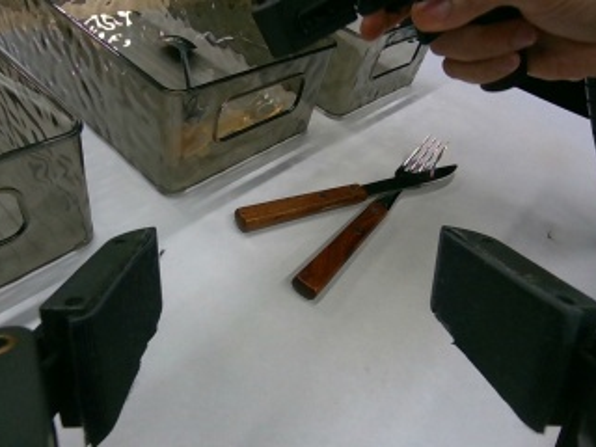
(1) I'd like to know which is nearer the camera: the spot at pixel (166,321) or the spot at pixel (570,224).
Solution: spot at pixel (166,321)
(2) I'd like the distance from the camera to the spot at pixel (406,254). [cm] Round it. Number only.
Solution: 28
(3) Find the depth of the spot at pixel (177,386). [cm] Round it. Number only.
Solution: 18
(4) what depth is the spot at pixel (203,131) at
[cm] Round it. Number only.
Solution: 24
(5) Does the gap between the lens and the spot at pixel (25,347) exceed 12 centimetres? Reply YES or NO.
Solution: NO
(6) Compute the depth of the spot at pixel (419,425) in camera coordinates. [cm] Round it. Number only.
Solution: 20
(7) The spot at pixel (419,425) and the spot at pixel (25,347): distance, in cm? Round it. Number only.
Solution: 19
